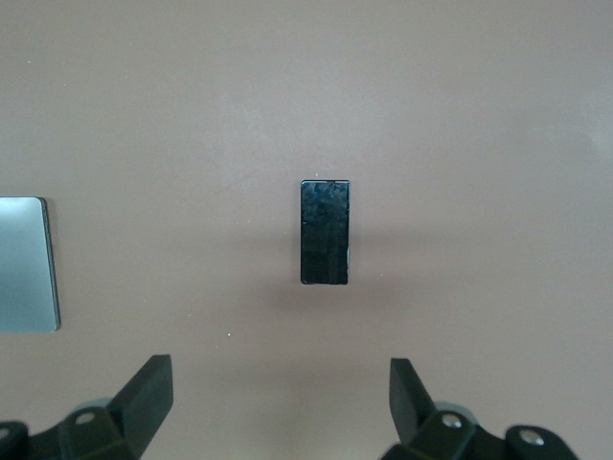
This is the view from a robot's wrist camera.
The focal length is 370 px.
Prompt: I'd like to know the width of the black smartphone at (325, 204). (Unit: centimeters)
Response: approximately 7.0 cm

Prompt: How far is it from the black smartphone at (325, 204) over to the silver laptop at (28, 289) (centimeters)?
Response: approximately 47.7 cm

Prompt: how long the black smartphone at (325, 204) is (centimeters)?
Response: approximately 15.5 cm

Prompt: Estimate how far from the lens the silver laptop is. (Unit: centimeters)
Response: approximately 56.8 cm

